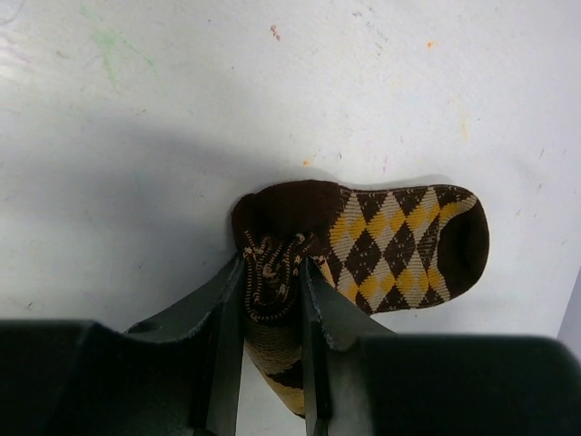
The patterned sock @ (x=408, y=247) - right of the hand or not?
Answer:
Yes
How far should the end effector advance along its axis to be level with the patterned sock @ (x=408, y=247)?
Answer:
4.1 cm
